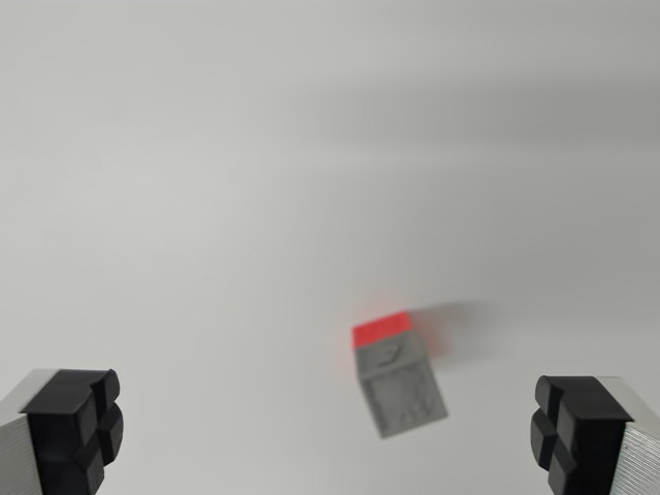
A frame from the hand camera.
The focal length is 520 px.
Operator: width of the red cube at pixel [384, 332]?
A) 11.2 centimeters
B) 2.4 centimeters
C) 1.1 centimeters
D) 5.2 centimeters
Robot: D) 5.2 centimeters
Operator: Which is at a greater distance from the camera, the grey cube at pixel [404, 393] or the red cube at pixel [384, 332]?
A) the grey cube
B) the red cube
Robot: B) the red cube
